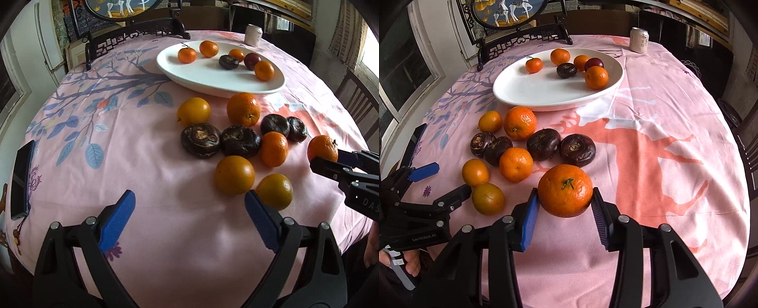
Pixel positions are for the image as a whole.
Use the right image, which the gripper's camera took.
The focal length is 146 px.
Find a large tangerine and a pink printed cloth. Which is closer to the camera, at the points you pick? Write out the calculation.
Large tangerine: at (564, 191), depth ≈ 9.9 cm
Pink printed cloth: at (662, 118), depth ≈ 18.7 cm
Depths: 9.9 < 18.7
Answer: large tangerine
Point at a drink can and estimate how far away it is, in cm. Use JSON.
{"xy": [639, 39], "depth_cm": 31.4}
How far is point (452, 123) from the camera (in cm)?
25.3
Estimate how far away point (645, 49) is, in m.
0.343
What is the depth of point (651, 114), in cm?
19.4
